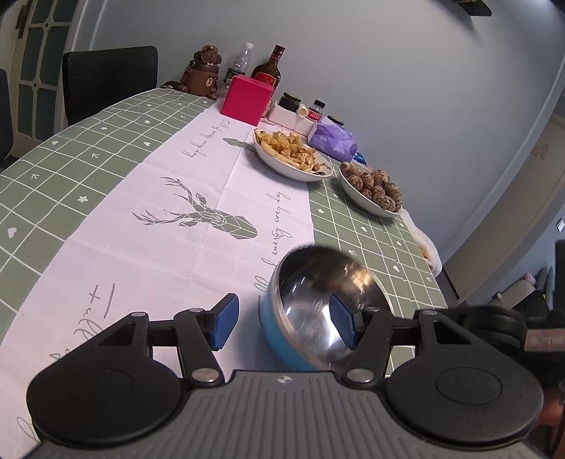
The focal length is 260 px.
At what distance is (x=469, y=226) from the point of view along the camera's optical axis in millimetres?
1230

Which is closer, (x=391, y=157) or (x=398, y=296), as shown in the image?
(x=398, y=296)

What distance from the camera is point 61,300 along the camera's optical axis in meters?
0.161

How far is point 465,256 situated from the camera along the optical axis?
7.118 ft

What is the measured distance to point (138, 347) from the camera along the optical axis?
0.069 m

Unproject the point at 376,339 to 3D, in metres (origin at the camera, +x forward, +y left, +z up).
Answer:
(0.077, -0.030, -0.033)

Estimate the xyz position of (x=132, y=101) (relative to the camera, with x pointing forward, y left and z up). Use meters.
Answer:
(0.500, 0.364, 0.325)

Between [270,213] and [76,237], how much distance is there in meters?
0.272

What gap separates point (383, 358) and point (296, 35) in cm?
96.6

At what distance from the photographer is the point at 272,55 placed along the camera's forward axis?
71.9cm

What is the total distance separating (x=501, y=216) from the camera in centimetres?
184.7

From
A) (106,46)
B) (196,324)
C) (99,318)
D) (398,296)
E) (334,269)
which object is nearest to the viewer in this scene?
(196,324)

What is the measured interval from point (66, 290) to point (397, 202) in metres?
0.622

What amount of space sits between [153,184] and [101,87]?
0.383m

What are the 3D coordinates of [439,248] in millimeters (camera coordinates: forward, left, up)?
(1340, -911, -72)

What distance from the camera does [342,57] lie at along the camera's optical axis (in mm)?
760

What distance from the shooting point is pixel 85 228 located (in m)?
0.225

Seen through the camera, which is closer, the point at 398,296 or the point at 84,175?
the point at 84,175

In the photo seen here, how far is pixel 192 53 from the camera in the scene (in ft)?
2.384

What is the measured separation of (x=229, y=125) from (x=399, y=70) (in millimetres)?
690

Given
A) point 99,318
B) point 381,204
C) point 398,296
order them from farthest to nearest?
1. point 381,204
2. point 398,296
3. point 99,318

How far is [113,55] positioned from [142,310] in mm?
631

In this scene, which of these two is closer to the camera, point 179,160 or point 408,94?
point 179,160
